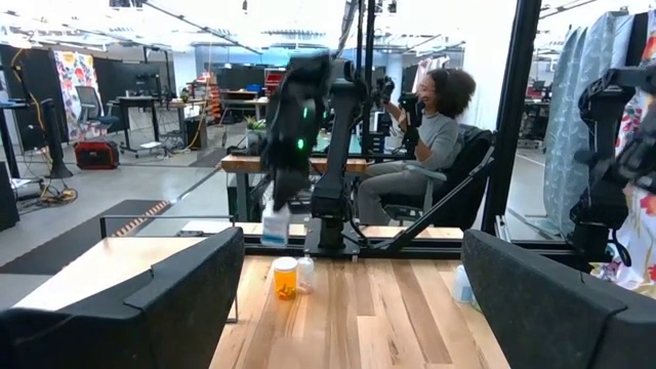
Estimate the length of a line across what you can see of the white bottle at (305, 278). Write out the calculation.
Physical span ~ 7.6 cm
Edges: (305, 256), (305, 293)
Span in the image = 293 - 256 = 37 px
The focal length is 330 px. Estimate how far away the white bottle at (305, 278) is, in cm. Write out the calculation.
Distance from the camera = focal length * physical span / span in the image = 330 * 7.6 / 37 = 67.8 cm
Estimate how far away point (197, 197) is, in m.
3.60
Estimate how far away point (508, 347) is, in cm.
8.5
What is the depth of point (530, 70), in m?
0.68
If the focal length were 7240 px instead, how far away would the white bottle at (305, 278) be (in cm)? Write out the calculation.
Distance from the camera = focal length * physical span / span in the image = 7240 * 7.6 / 37 = 1487.1 cm
